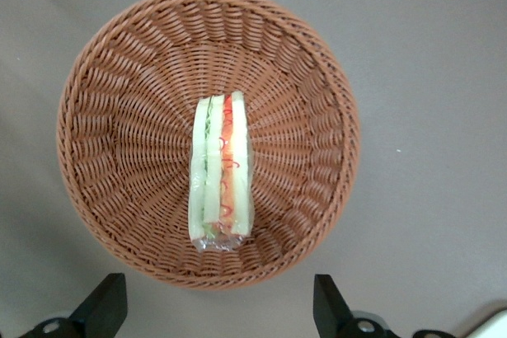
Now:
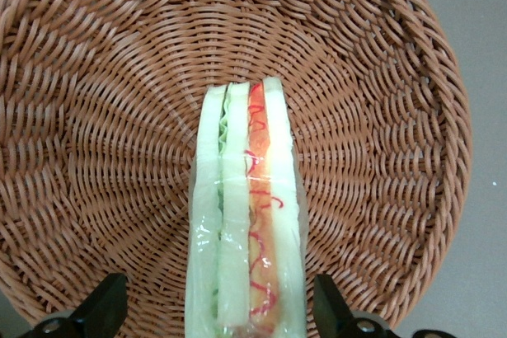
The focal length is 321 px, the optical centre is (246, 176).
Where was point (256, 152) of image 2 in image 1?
[225, 138]
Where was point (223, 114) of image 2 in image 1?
[208, 116]
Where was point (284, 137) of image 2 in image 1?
[243, 128]
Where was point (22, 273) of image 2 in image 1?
[96, 216]
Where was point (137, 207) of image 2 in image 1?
[160, 176]
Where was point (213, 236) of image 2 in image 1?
[202, 183]
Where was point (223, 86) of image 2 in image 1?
[208, 98]
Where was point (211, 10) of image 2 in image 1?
[199, 49]
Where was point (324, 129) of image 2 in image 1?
[274, 121]
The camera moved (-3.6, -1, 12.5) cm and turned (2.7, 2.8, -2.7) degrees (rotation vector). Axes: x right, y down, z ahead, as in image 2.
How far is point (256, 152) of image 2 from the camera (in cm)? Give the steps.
Match in image 1: (225, 138)
Lens distortion: small
Without the rotation = (225, 138) rotated by (-2.7, -2.8, 2.7) degrees = (211, 152)
Parallax in x = 211 − 256 = -45 px
Pixels from centre = 211 − 246 = -35 px
Depth = (focal length × move right − pixels from centre × move ahead) ÷ parallax = (321 × (-3.6) − (-35) × 12.5) ÷ (-45) = (-1155.6 − (-437.5)) ÷ (-45) = -718.1 ÷ (-45) = 16.0 cm
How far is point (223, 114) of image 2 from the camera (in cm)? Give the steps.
Match in image 1: (208, 116)
Lens distortion: small
Without the rotation = (208, 116) rotated by (-2.7, -2.8, 2.7) degrees = (195, 129)
Parallax in x = 195 − 223 = -28 px
Pixels from centre = 195 − 246 = -51 px
Depth = (focal length × move right − pixels from centre × move ahead) ÷ parallax = (321 × (-3.6) − (-51) × 12.5) ÷ (-28) = (-1155.6 − (-637.5)) ÷ (-28) = -518.1 ÷ (-28) = 18.5 cm
